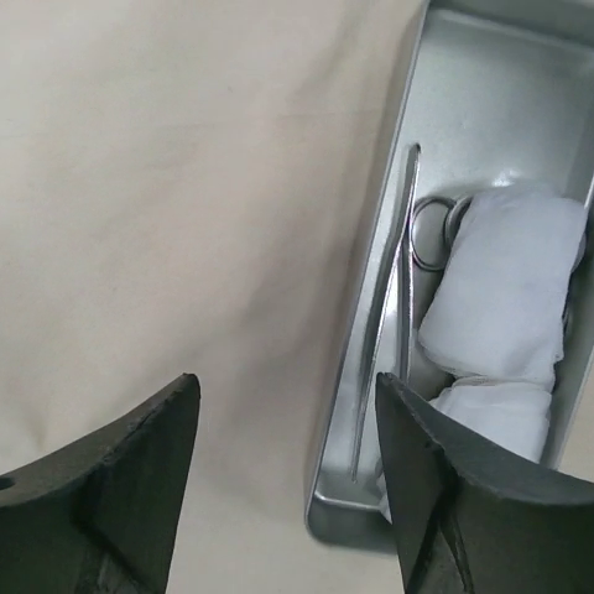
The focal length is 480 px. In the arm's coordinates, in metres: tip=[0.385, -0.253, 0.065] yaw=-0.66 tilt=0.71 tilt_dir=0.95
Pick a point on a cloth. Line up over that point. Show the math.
Cloth: pixel (493, 324)
Spot straight below the gripper: (295, 347)
Error right in the picture ≈ 0.072 m
Error up in the picture ≈ 0.014 m
Picture right, in the arm's axes = (cos(yaw), sin(yaw)) = (cos(-0.66), sin(-0.66)) = (0.790, -0.613)
Picture up, in the arm's axes = (-sin(yaw), cos(yaw)) = (0.613, 0.790)
Move = error right · picture right + error up · picture up = 0.072 · (0.790, -0.613) + 0.014 · (0.613, 0.790) = (0.065, -0.033) m
Goal = tip + move = (0.385, -0.253) + (0.065, -0.033) = (0.450, -0.286) m
Distance to move = √(0.065² + (-0.033)²) = 0.073 m
Lined up to begin with (within 0.02 m)? 0.073 ≥ 0.02, so no
